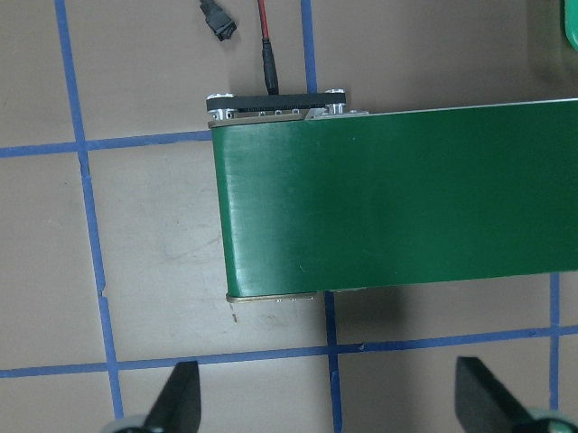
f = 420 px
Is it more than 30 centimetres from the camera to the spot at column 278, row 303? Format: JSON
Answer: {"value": true}
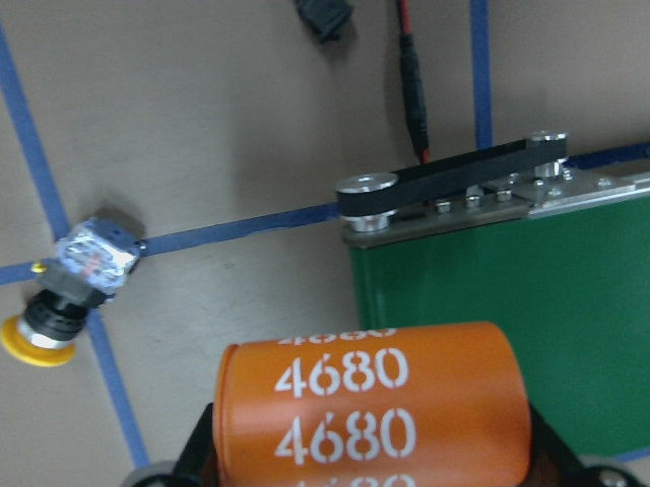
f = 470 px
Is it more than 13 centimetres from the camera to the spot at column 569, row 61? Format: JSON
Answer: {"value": true}
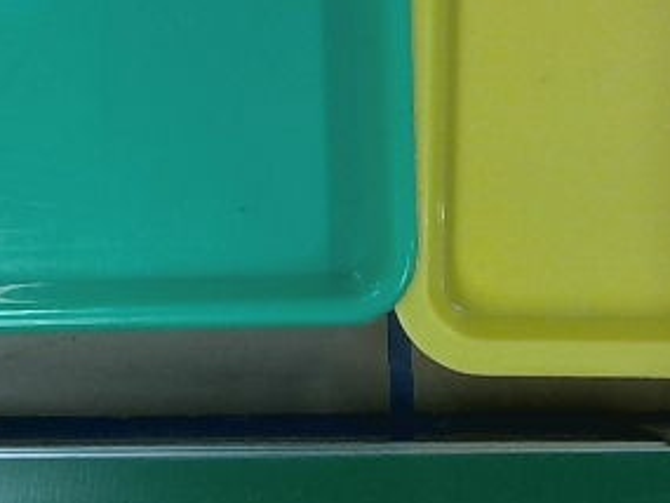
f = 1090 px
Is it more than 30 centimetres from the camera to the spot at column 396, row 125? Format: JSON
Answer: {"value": true}
